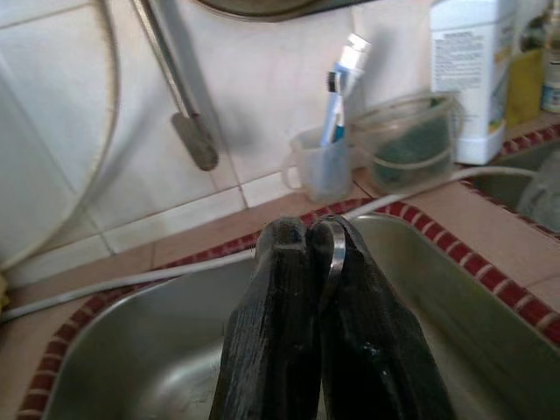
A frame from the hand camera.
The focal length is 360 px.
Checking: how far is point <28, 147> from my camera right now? 38.3 cm
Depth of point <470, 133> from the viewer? 41.5 cm
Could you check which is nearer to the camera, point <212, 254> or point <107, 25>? point <107, 25>
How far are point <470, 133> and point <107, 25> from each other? 38.9 cm
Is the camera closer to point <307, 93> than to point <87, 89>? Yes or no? no
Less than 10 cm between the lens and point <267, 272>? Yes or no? yes
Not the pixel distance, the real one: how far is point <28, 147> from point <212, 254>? 23.1 cm
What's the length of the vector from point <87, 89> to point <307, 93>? 24.7 cm
